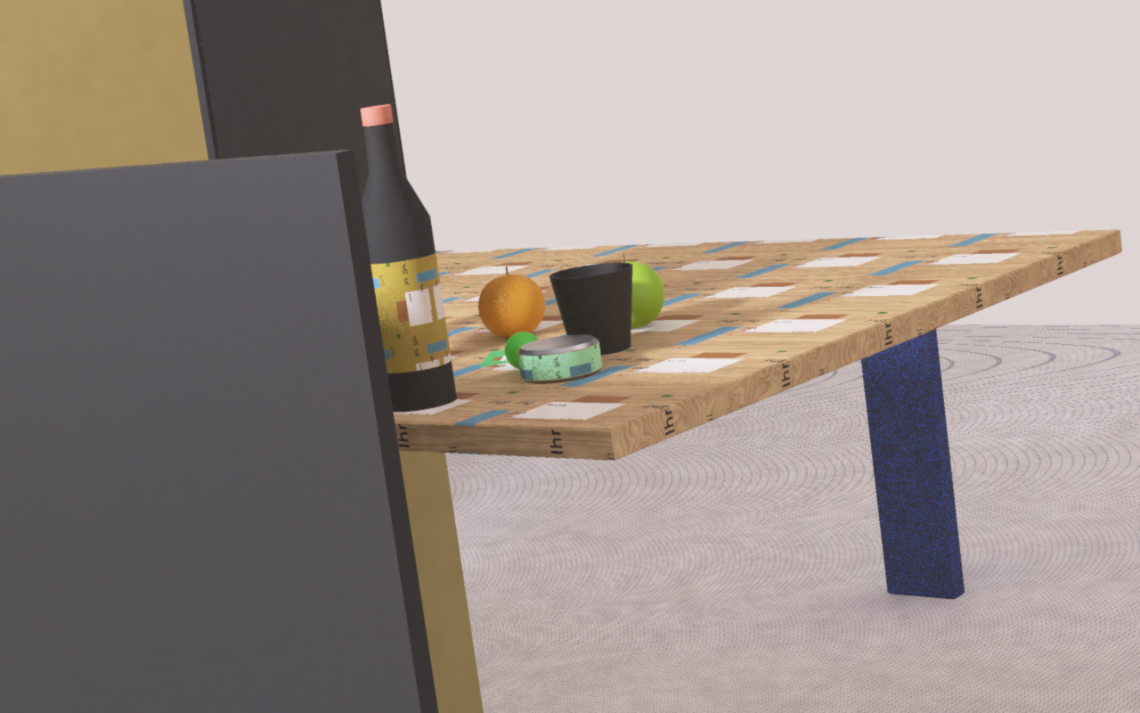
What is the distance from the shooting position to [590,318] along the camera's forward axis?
2.409 m

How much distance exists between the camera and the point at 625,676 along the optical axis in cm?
420.6

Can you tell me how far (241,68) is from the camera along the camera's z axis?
2.382 m

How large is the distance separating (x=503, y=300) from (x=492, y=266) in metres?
0.702

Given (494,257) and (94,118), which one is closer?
(94,118)

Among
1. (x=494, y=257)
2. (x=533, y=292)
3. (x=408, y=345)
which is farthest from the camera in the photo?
(x=494, y=257)

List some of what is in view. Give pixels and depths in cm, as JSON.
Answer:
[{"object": "bottle", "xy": [404, 275], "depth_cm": 222.9}]

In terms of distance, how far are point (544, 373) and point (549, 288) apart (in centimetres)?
68.9

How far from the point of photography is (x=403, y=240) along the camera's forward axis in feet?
7.295

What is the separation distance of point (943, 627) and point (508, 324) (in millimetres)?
1900

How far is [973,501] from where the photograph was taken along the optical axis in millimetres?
5109

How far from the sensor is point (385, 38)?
281.9 centimetres

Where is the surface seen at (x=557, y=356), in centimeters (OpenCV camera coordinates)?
(-1.2, 0.0, 228.8)

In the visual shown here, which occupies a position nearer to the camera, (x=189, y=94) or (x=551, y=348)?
(x=551, y=348)

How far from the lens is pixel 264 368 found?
1.866 metres

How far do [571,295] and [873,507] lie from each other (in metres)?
2.882

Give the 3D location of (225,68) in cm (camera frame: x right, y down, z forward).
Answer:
(-35.6, -29.8, 234.2)

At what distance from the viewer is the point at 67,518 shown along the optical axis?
6.834 ft
